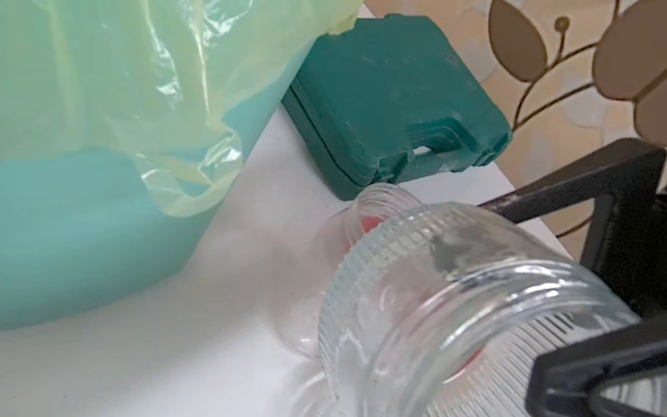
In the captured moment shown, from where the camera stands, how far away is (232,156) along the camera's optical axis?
6.65 inches

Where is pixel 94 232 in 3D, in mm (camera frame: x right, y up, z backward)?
(-120, -12, -248)

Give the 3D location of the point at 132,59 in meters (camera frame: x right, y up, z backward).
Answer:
(-0.058, 0.040, -0.147)

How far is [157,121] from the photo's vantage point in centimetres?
15.6

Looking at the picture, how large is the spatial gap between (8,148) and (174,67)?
55 millimetres

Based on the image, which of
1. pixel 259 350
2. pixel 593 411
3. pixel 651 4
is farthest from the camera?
pixel 651 4

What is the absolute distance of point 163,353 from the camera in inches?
13.46

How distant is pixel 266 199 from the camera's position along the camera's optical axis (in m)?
0.462

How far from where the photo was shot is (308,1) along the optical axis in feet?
0.614

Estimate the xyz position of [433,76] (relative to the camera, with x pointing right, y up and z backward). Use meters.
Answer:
(0.106, 0.134, -0.600)

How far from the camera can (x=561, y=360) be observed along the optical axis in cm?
13.5

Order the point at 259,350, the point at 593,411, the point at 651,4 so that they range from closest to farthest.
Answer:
the point at 593,411 < the point at 259,350 < the point at 651,4

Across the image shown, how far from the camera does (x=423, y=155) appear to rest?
21.49 inches

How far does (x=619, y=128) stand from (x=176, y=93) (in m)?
0.617

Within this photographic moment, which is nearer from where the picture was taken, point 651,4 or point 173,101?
point 173,101

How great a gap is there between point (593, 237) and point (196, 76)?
15.9cm

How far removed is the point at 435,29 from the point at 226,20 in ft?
1.791

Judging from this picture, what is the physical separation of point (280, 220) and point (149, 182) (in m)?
0.294

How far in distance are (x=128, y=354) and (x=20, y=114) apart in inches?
8.91

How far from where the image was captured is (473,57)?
0.743 metres

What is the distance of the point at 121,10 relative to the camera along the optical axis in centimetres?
14.0

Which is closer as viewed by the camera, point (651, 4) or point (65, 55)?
point (65, 55)
